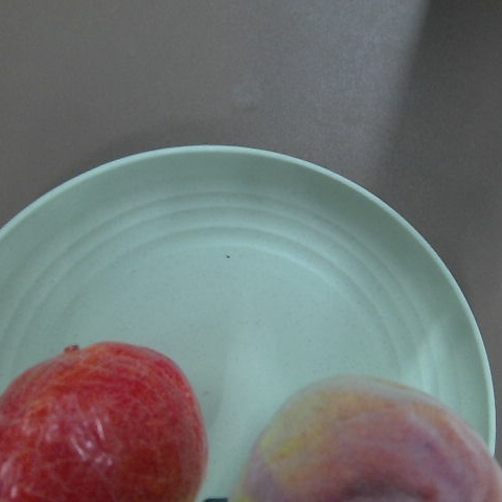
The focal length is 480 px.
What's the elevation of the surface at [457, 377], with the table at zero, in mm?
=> Its height is 21 millimeters.
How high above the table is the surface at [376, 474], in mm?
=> It's 53 millimeters up.
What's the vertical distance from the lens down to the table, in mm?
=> It's 227 millimeters up.
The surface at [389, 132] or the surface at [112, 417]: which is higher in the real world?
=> It's the surface at [112, 417].
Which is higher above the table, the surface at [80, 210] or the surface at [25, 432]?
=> It's the surface at [25, 432].
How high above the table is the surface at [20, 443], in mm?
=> It's 74 millimeters up.
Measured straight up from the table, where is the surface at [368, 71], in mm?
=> Its height is 0 millimeters.
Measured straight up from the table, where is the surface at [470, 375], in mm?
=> Its height is 25 millimeters.
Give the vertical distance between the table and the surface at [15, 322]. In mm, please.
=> It's 17 millimeters up.
